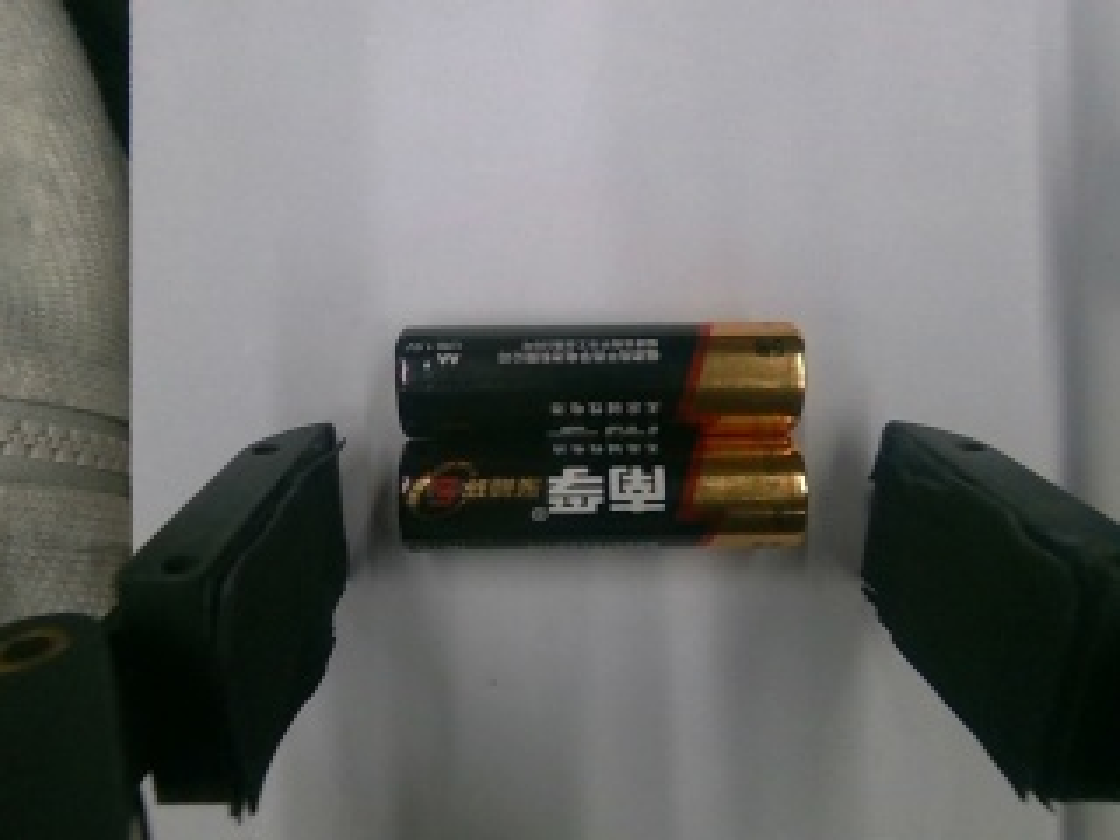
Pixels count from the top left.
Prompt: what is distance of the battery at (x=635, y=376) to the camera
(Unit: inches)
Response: Depth: 3.6 in.

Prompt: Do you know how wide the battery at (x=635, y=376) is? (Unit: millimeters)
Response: 13 mm

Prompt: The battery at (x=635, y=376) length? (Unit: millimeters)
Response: I make the battery at (x=635, y=376) about 49 mm.

